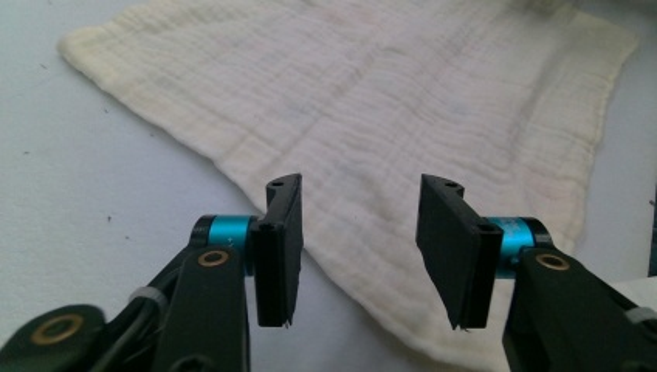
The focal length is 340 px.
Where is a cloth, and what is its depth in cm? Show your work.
Position in the image: (361, 93)
Opposite edges: (63, 53), (583, 208)
Size in pixels = sqrt((583 - 63)**2 + (208 - 53)**2) = 543 px
Physical size ~ 29.8 cm
Depth = focal length * physical size / size in pixels = 340 * 29.8 / 543 = 18.7 cm
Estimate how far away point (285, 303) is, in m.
0.076
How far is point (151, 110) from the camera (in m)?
0.177
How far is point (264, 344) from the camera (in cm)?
11.8
